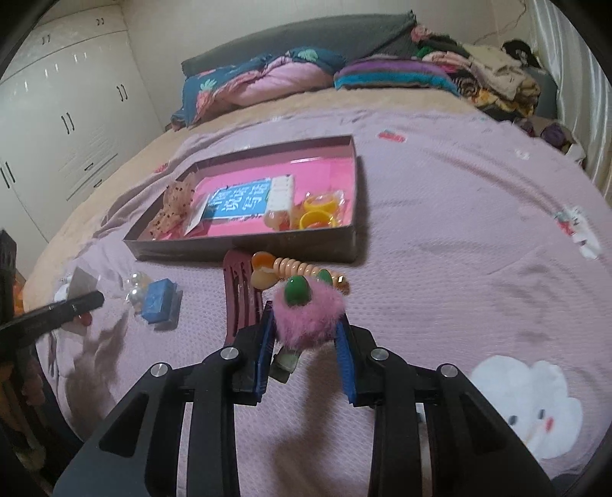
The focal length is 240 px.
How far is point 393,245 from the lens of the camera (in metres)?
0.201

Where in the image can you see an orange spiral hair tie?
(298, 268)

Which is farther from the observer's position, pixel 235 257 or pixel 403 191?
pixel 403 191

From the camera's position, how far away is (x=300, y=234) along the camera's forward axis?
0.190 meters

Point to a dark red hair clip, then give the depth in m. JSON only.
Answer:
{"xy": [239, 291], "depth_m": 0.196}

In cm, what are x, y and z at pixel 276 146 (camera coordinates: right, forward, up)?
(-4.6, 36.5, 17.5)

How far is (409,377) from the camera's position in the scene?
0.062 meters

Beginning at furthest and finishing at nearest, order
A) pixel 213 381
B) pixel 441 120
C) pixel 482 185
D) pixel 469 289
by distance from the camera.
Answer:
1. pixel 441 120
2. pixel 482 185
3. pixel 469 289
4. pixel 213 381

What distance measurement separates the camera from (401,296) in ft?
0.536

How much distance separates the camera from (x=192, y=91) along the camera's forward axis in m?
1.043

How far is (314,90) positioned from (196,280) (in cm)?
125.5

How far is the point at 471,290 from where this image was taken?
0.485ft

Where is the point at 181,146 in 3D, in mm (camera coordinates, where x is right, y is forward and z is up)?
(-411, 657, 351)

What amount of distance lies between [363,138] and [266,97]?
0.989 m

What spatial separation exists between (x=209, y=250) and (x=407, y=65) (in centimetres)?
120.6

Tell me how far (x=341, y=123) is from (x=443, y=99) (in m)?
0.534

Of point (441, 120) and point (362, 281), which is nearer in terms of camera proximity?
point (362, 281)

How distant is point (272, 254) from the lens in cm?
21.0

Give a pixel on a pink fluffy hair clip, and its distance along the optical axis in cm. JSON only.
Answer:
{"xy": [308, 317], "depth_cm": 9.6}

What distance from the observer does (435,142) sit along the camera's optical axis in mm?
333
